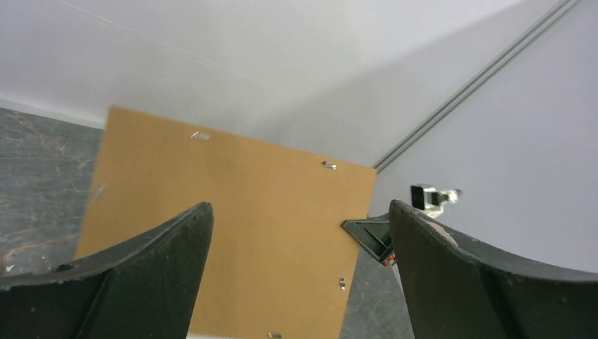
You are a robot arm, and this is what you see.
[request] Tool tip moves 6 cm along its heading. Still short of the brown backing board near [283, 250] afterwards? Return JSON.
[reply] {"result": true}
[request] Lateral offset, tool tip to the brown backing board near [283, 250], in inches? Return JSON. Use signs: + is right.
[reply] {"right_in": -1.1}
